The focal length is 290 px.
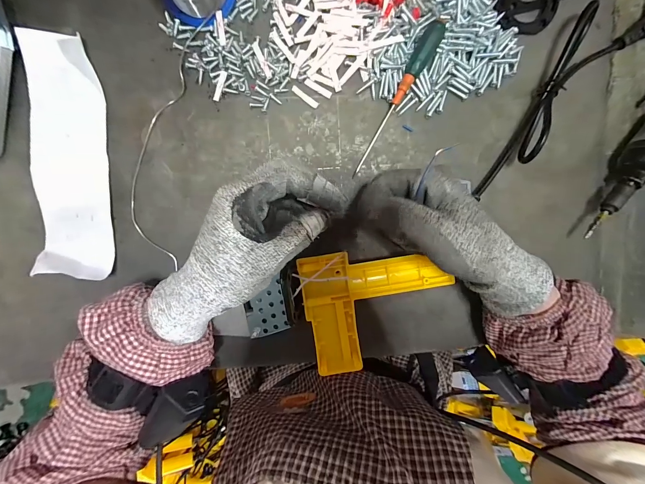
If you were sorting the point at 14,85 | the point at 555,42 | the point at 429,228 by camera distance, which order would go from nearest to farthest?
the point at 429,228, the point at 14,85, the point at 555,42

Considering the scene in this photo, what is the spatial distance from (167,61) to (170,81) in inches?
0.67

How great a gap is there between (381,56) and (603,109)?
0.752 feet

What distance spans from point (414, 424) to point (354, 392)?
0.222 feet

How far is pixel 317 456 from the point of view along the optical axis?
0.827 ft

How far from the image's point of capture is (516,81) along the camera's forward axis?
279 mm

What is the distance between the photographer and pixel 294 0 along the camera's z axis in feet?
0.85

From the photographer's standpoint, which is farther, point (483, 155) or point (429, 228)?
point (483, 155)

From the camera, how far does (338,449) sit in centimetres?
25.9

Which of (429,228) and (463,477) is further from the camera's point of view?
(463,477)

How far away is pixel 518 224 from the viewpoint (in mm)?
300

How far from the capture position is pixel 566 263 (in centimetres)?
30.4

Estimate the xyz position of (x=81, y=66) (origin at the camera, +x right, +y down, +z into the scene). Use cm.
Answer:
(-21.4, -15.6, 25.6)

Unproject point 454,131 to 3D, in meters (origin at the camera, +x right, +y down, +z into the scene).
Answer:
(0.131, -0.109, 0.285)

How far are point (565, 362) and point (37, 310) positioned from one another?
1.599 ft

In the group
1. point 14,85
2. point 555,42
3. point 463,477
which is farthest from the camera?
point 555,42

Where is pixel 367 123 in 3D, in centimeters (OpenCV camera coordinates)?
(4.4, -11.5, 28.0)

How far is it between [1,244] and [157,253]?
144 millimetres

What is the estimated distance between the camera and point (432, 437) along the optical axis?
10.01 inches

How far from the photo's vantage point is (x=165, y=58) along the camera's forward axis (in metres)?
0.26

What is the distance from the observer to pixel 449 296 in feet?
1.00

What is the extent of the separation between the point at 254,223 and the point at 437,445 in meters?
0.24
